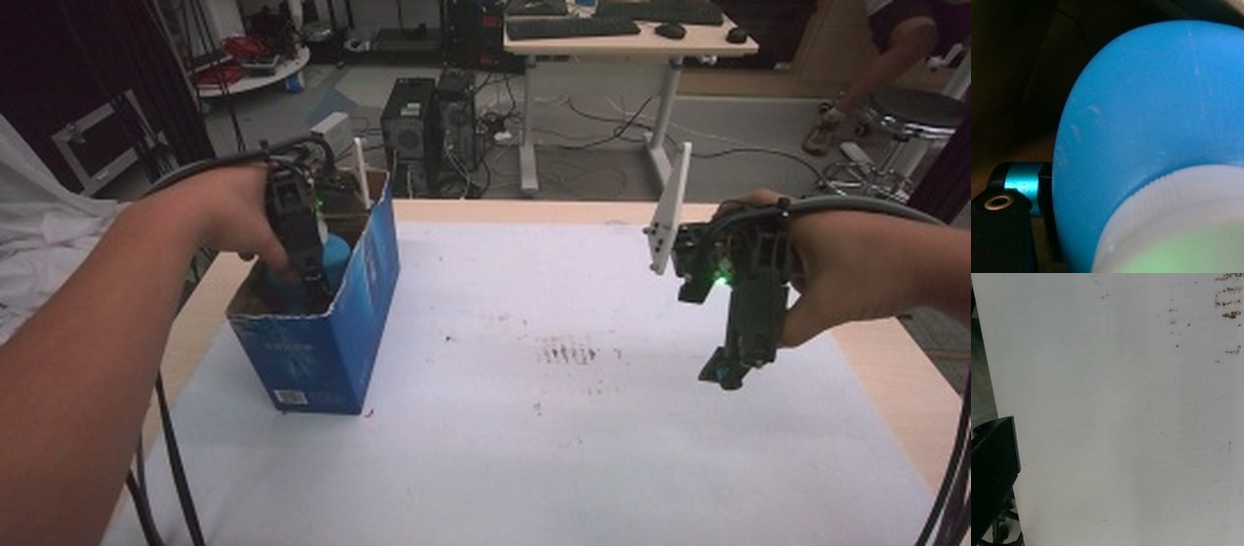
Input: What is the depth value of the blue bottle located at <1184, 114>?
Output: 69 millimetres
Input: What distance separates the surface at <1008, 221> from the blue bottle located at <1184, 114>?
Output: 53 millimetres
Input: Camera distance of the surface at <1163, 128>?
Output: 70 millimetres
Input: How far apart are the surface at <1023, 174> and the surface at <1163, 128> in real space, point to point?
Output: 54 millimetres
